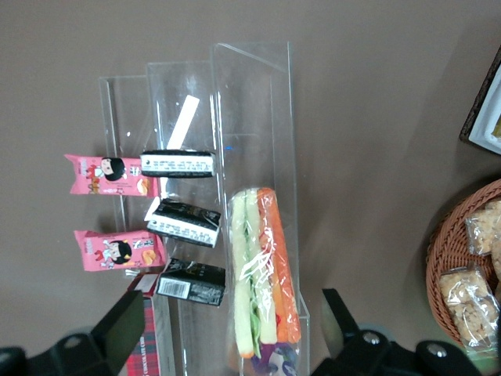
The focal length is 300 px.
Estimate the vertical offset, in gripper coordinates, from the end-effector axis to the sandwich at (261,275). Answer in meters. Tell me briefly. Shift 0.030 meters down.
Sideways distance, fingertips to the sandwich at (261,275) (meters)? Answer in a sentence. Seen from the wrist camera, the sandwich at (261,275) is offset from the fingertips by 0.016 meters to the right.
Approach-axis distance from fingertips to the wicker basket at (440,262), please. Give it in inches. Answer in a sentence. Ignoring sideways offset, the wicker basket at (440,262) is ahead of the fingertips along the gripper's axis by 10.4 inches.
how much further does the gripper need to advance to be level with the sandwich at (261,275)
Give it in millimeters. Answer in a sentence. Counting only the direction the gripper points, the sandwich at (261,275) is ahead of the jaw tips by 92 millimeters.
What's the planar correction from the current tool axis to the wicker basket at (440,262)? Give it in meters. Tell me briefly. Shift 0.275 meters to the right and 0.086 meters down.
